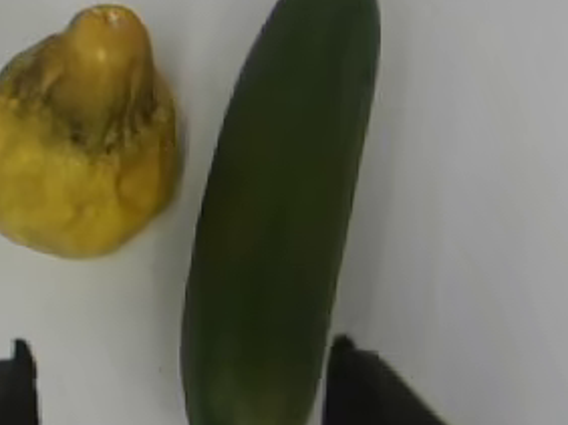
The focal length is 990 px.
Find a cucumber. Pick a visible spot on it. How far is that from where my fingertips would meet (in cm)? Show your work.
Where the fingertips would meet: pixel (180, 420), depth ≈ 12.1 cm
Cucumber: pixel (287, 164), depth ≈ 31.4 cm
Ahead = object depth - fingertip depth = 31.4 - 12.1 = 19.3 cm
Right of the fingertips ≈ 3.2 cm
Down from the fingertips ≈ -4.1 cm
Distance = √(ahead² + right² + down²) = √(19.3² + 3.2² + (-4.1)²) = 20.0 cm
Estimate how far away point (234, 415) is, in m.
0.294
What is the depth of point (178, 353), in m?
0.330
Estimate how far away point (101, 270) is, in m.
0.338
